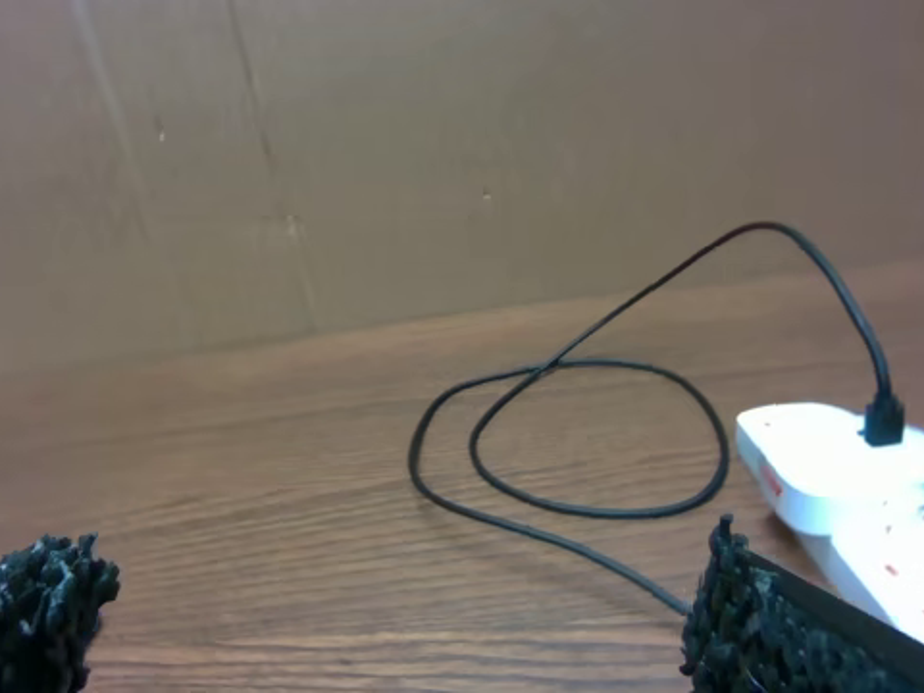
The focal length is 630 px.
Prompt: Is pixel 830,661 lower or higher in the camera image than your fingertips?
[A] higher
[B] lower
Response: [B] lower

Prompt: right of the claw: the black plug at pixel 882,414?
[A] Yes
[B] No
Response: [A] Yes

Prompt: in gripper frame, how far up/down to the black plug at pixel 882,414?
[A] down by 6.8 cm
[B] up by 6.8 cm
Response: [A] down by 6.8 cm

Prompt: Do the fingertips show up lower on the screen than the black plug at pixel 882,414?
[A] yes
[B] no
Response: [A] yes

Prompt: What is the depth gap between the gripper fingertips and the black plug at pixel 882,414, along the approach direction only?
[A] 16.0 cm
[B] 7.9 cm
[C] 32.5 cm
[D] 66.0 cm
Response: [A] 16.0 cm

